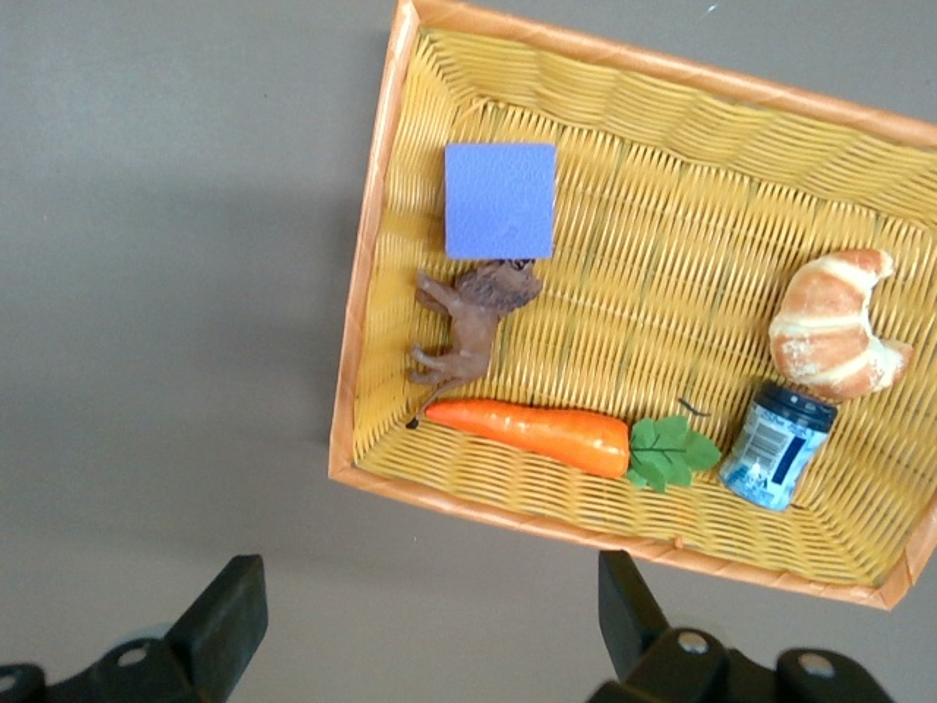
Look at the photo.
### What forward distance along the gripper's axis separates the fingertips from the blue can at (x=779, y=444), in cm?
19.6 centimeters.

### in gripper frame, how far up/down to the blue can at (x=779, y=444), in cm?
Down: 2.2 centimeters.

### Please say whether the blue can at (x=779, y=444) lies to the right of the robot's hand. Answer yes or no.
Yes.

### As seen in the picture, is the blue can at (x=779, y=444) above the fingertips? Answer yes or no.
Yes.

